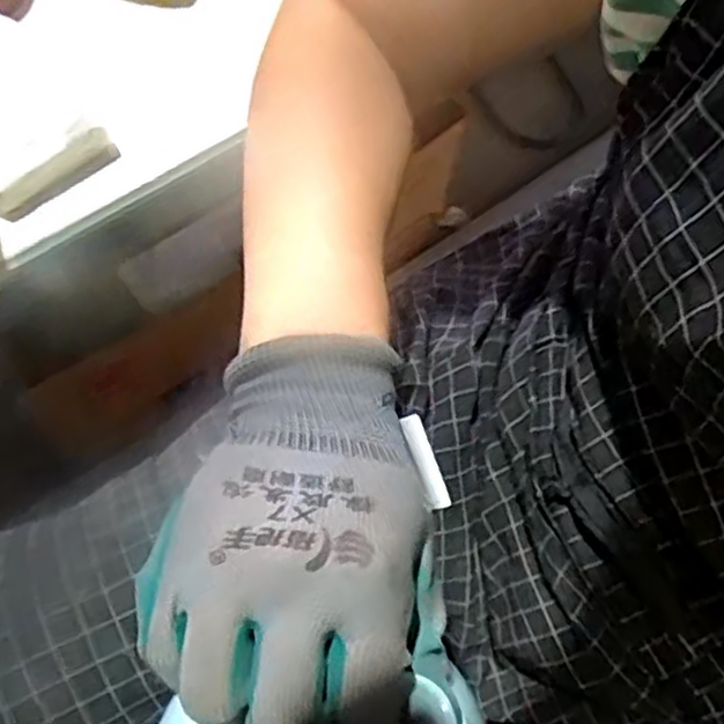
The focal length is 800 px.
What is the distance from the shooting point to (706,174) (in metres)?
0.277

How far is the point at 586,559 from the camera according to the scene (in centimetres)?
39.3

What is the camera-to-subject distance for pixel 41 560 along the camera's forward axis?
0.386 metres

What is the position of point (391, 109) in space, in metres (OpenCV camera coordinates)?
(0.013, -0.115, 0.370)

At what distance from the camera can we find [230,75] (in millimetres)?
722

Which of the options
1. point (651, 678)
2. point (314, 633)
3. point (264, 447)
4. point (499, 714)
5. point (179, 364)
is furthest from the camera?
point (179, 364)

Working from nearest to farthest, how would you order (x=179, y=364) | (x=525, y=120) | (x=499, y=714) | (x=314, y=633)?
1. (x=314, y=633)
2. (x=499, y=714)
3. (x=179, y=364)
4. (x=525, y=120)

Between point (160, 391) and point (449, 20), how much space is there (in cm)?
60.6

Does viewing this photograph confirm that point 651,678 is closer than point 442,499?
No

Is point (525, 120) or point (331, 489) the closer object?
point (331, 489)

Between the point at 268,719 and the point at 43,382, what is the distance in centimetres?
60.2

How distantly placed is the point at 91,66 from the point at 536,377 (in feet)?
1.510

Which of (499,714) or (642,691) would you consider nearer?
(642,691)

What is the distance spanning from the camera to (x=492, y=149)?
1.171m

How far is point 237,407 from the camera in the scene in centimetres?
30.3

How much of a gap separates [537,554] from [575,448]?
67 mm

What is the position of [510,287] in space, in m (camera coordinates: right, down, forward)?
(0.088, -0.044, 0.480)

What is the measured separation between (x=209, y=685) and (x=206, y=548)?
41mm

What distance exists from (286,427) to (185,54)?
1.603ft

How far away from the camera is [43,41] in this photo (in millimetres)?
623

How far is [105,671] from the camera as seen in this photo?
371 millimetres

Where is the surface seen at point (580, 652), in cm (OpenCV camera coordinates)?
(11.0, 14.7, 40.5)

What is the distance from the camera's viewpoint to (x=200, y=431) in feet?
1.502
